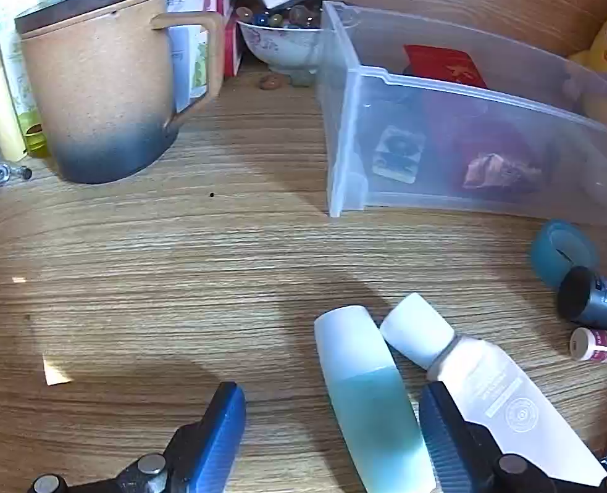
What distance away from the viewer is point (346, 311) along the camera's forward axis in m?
0.128

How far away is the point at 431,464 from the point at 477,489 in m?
0.039

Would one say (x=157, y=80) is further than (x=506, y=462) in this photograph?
Yes

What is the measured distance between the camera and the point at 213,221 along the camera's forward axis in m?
0.184

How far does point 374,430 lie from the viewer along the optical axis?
101 mm

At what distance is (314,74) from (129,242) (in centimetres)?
20.7

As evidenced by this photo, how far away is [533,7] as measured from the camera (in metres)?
0.317

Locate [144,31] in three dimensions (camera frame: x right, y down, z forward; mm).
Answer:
(-81, -110, 158)

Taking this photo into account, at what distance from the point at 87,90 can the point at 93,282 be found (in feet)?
0.317

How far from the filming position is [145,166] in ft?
0.698

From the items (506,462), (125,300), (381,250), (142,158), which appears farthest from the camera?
(142,158)

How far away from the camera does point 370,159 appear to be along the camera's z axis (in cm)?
16.8

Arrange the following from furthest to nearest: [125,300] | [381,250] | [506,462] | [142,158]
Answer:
[142,158] > [381,250] > [125,300] > [506,462]

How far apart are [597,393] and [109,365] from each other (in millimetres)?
208

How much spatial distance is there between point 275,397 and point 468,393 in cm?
6.8

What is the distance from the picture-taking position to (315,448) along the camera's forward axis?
0.112m

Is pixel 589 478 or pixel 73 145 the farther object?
pixel 73 145

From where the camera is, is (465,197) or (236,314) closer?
(236,314)

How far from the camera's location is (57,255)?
0.548ft

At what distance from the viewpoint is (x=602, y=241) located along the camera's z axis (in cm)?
19.2

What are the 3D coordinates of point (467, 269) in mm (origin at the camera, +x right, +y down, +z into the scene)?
(78, 10, 169)

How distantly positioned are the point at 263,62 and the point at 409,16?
0.130m

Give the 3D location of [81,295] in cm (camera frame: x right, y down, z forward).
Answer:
(-10.1, 1.9, 15.1)
